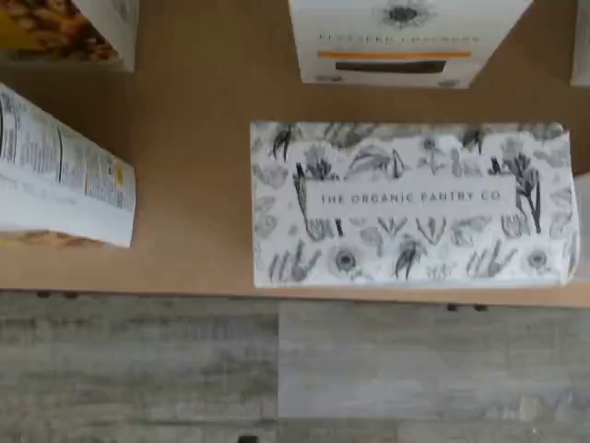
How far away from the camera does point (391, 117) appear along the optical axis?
404 millimetres

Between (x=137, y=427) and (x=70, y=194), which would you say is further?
(x=137, y=427)

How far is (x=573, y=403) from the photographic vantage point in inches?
17.65

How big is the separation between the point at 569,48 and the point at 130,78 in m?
0.318

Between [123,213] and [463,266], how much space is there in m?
0.244

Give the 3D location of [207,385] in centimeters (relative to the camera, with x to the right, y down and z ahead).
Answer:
(-7.8, 12.7, 46.0)

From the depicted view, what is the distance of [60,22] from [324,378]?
31.8 centimetres

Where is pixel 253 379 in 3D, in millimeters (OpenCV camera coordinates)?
(-40, 122, 459)

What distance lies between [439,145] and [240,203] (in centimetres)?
21.4

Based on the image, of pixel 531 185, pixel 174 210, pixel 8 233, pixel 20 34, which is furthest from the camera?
pixel 174 210

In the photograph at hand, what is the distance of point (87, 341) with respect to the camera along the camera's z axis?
0.467 metres

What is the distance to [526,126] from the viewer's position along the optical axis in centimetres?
20.6

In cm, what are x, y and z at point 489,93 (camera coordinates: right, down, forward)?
(13.4, -9.9, 40.1)

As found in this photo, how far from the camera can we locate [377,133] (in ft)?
0.687

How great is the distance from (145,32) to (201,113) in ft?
0.243

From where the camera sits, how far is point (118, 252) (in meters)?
0.396

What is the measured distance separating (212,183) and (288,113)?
74mm

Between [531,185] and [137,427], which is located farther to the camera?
[137,427]

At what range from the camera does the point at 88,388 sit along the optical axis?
46.3 centimetres

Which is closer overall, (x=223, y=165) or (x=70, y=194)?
(x=70, y=194)

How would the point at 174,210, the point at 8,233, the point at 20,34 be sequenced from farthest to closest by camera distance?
the point at 174,210 → the point at 20,34 → the point at 8,233

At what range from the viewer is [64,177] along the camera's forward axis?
28.4 cm

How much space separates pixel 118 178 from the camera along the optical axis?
0.361 m
